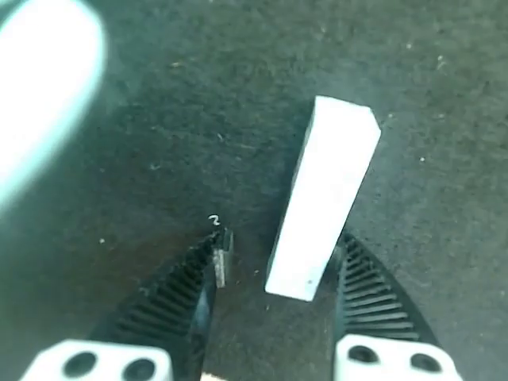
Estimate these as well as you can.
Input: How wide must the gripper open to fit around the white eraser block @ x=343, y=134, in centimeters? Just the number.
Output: 1.9
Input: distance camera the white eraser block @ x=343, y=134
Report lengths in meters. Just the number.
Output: 0.102
